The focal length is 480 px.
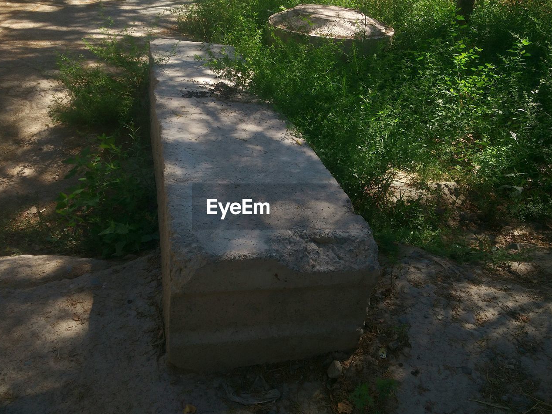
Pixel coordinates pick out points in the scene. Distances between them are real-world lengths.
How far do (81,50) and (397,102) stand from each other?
12.7 ft

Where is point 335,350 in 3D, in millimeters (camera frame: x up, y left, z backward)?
(-706, -295, -2374)

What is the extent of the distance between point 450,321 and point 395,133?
5.89ft

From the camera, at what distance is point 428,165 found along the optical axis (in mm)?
3891

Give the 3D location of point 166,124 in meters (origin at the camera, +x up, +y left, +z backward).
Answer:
(0.54, 0.71, -3.11)

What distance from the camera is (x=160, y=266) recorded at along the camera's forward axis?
284cm

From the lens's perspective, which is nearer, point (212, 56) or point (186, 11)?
point (212, 56)

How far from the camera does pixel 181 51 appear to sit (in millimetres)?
4665

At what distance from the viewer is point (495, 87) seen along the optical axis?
16.1 ft

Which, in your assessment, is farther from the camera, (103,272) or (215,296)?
(103,272)

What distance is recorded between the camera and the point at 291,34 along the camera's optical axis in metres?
5.47

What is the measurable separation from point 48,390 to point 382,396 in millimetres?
1473

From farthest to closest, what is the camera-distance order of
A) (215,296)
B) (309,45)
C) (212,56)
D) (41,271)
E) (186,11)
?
(186,11)
(309,45)
(212,56)
(41,271)
(215,296)

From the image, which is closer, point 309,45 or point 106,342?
point 106,342

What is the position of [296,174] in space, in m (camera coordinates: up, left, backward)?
(0.18, -0.12, -2.70)

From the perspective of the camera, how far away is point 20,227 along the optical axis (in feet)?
11.4

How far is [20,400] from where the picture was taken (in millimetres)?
2076

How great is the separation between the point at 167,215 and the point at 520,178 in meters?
3.06

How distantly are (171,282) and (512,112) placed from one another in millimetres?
3937

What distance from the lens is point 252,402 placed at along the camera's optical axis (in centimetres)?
213

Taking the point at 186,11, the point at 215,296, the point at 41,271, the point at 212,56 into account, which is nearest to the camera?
the point at 215,296

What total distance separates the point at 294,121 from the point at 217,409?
7.18 ft

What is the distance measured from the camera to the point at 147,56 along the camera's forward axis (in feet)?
17.1
